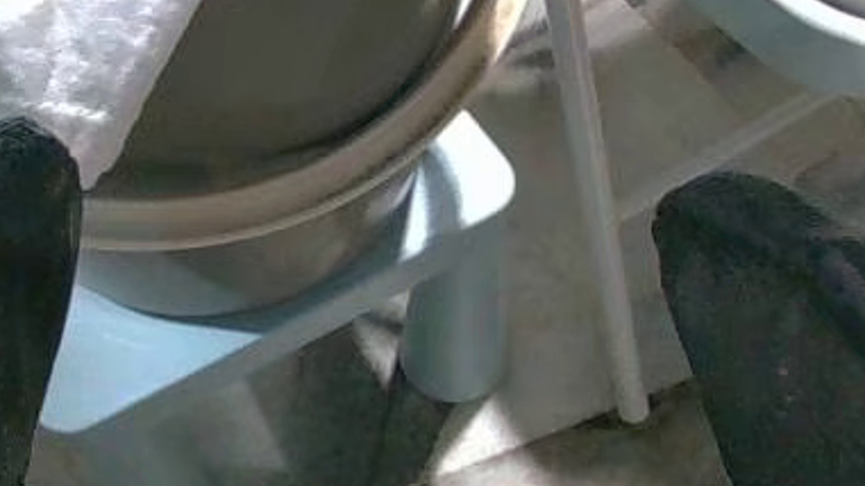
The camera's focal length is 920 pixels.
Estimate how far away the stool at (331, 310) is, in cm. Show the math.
Real size ≈ 27.1 cm
Opposite edges: (77, 455), (505, 212)
Size in the image = √((505 − 77)² + (455 − 212)²) = 492 px
Distance from the camera = focal length × real size ÷ size in the image = 920 × 27.1 ÷ 492 = 50.7 cm
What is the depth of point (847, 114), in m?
0.868
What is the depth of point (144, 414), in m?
0.486
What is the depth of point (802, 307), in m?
0.075
